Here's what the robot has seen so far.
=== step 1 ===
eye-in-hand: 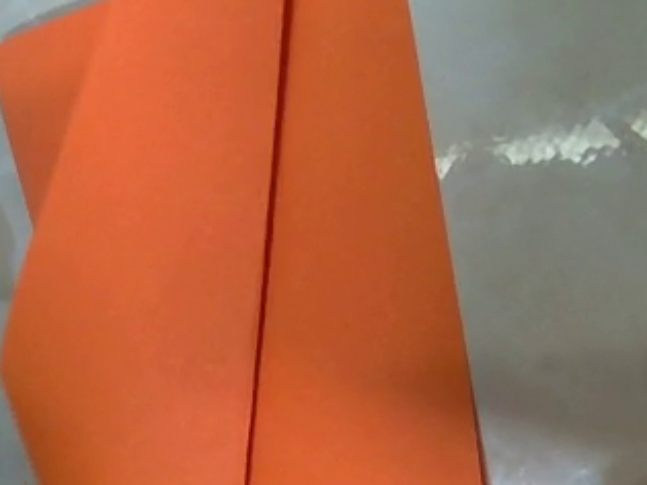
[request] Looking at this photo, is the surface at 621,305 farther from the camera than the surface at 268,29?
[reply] no
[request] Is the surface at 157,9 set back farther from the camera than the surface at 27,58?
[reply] no
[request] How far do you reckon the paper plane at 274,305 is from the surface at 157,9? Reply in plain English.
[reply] Estimated: 4.3 cm.
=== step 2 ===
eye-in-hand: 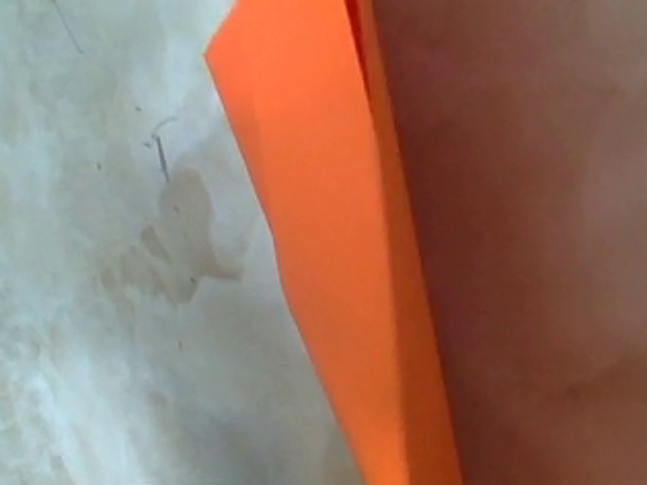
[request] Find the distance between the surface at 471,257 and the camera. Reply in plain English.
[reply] That's 11.2 cm.
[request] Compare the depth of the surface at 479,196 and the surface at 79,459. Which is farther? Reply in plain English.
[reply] I think the surface at 79,459.
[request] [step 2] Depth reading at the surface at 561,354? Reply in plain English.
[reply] That's 10.2 cm.
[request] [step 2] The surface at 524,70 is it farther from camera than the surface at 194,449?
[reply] no
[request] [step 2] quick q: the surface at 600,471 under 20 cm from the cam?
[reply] yes
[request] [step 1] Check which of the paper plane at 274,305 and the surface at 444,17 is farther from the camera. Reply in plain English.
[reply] I'd go with the paper plane at 274,305.
